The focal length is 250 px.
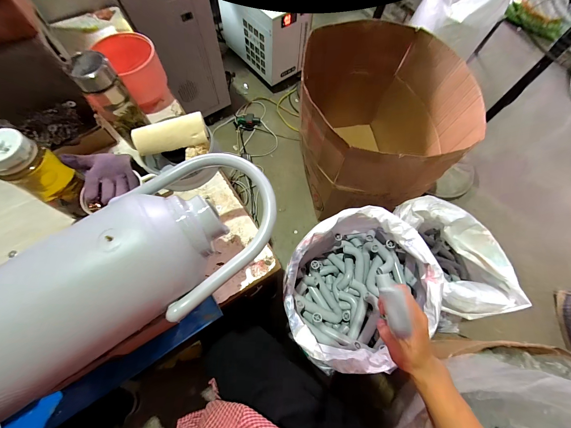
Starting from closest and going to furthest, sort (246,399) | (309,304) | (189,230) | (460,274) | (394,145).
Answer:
(189,230) → (246,399) → (309,304) → (460,274) → (394,145)

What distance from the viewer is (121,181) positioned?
477 millimetres

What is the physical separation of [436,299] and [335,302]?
0.938 feet

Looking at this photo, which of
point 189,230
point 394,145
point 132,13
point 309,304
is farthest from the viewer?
point 394,145

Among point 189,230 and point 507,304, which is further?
point 507,304

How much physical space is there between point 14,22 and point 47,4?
1.369ft

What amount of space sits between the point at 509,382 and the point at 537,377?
2.16 inches

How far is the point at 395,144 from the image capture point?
1.285 meters

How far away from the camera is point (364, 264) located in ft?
2.494

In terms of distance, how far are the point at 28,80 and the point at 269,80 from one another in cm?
120.3

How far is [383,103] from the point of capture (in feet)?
4.183

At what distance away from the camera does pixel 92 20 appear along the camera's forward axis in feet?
2.471

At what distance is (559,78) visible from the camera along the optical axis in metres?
1.717

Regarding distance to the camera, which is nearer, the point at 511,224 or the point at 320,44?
the point at 320,44

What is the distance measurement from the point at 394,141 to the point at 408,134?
0.305 ft

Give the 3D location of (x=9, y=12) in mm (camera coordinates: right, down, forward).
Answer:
(-462, -338, 416)

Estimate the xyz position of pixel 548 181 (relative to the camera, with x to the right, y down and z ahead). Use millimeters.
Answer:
(1402, -173, 1325)

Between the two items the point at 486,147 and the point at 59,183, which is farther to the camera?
the point at 486,147

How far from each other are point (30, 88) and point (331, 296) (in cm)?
87.9

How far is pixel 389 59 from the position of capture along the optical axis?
1123mm

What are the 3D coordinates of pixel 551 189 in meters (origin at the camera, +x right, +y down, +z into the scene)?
(1.409, -0.129, 1.315)

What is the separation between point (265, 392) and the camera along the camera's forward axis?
488 mm

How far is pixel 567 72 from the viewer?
171.3 cm
